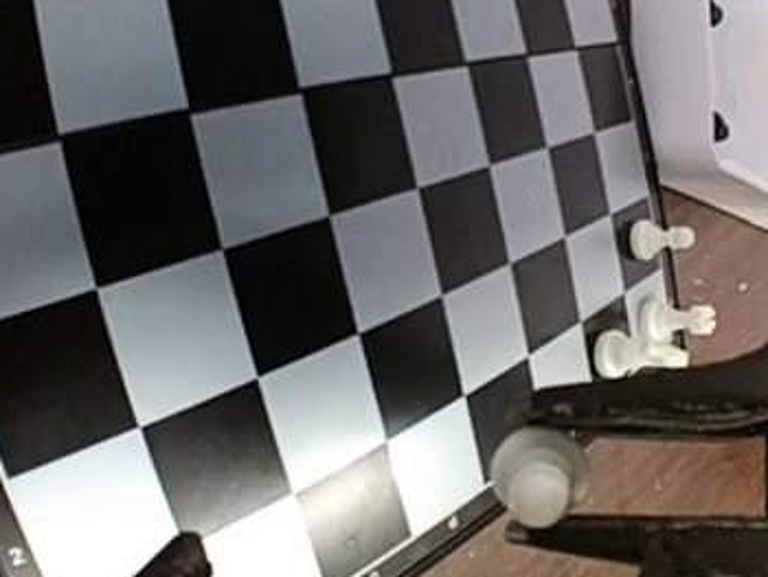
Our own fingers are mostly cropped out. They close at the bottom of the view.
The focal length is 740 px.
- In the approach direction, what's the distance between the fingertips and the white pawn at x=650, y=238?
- The remaining forward travel before the fingers are even with the white pawn at x=650, y=238 is 18.8 cm.
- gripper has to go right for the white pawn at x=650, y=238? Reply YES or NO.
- YES
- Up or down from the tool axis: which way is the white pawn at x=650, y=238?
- For pointing at the white pawn at x=650, y=238, the required vertical shift in the gripper's frame is down.
